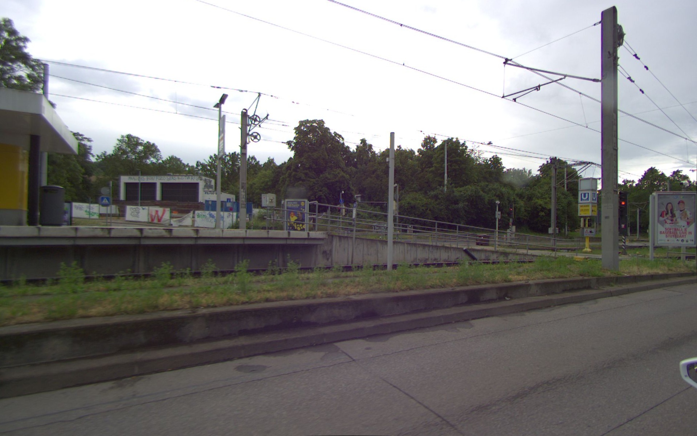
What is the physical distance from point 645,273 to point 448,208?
3030cm

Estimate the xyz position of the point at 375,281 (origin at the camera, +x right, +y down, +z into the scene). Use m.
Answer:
(0.42, 0.99, 6.06)

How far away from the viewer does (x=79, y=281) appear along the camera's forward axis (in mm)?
4888

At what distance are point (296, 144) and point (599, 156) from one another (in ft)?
102

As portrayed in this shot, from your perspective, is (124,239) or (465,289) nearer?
(465,289)

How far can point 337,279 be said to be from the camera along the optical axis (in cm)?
592

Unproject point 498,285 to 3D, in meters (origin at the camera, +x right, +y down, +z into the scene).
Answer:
(2.78, 1.18, 6.76)

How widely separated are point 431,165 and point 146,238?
4740cm

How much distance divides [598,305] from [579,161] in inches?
1203

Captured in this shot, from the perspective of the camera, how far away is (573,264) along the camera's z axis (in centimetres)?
970

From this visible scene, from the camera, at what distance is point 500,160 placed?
206 feet

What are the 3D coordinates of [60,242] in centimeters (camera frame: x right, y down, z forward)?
(-644, 46, 792)

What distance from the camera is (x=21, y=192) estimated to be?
30.8 feet

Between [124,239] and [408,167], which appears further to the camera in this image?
[408,167]

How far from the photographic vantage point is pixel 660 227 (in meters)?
13.0

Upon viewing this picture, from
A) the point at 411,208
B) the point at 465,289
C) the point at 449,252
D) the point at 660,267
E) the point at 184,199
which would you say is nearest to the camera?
the point at 465,289

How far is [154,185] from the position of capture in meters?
66.3

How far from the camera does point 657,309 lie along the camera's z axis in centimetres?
655

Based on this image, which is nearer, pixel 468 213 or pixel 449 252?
pixel 449 252

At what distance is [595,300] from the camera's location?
7235mm

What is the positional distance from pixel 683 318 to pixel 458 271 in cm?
362

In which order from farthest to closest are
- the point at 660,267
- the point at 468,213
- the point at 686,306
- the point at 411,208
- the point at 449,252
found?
1. the point at 468,213
2. the point at 411,208
3. the point at 449,252
4. the point at 660,267
5. the point at 686,306

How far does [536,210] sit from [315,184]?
3252 centimetres
